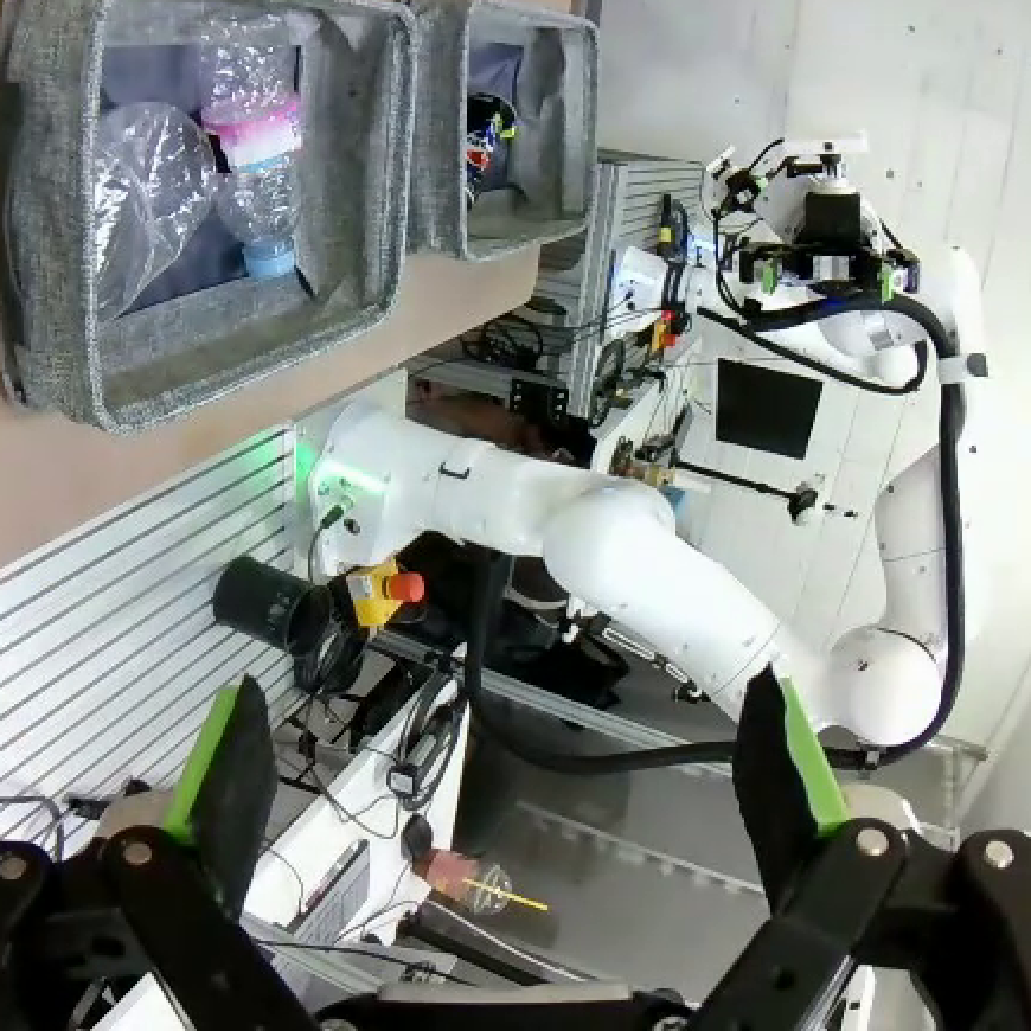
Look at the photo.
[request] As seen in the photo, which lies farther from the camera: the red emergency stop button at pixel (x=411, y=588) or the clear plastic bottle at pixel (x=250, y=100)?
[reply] red emergency stop button
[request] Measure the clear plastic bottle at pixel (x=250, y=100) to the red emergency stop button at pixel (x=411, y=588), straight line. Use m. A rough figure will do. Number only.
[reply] 0.75
